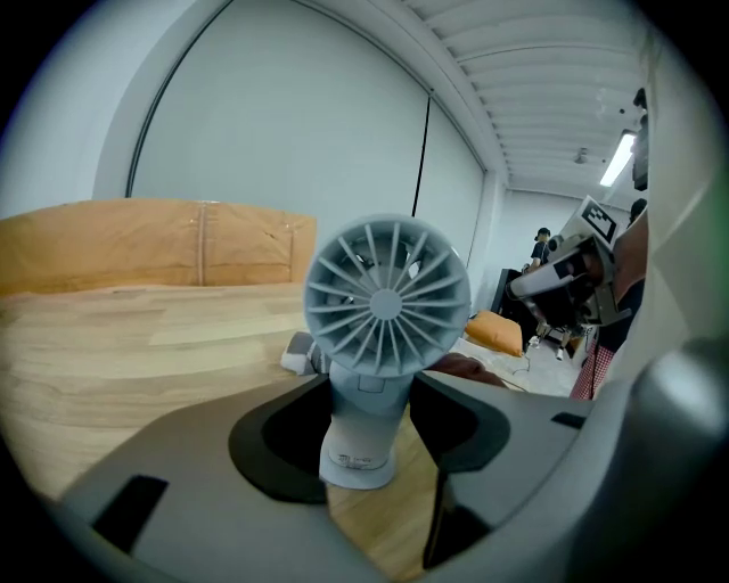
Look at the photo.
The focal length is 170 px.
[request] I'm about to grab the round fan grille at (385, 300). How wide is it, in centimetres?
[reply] Something like 6.7 centimetres.
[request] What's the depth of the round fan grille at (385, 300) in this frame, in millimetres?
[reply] Somewhere near 67 millimetres.
